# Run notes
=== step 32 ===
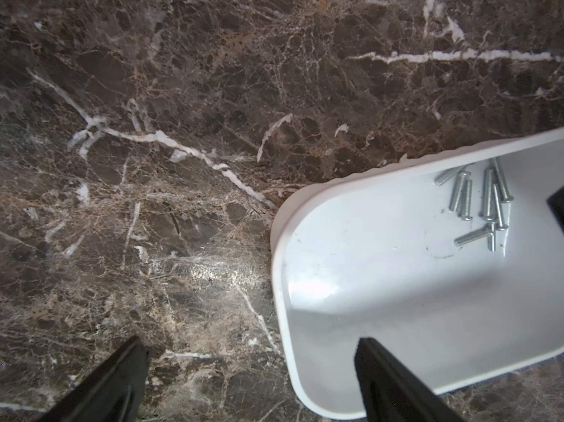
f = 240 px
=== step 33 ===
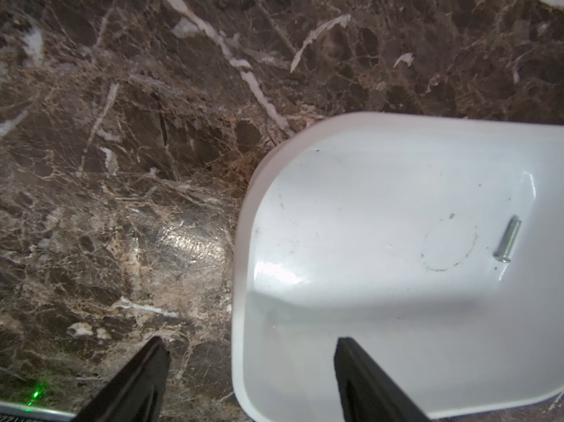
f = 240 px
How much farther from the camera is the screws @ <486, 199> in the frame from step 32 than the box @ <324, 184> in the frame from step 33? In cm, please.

6

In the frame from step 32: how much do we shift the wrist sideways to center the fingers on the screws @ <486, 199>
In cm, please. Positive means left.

-21

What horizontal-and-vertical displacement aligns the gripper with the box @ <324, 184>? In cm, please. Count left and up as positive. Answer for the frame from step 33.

(-5, 3)

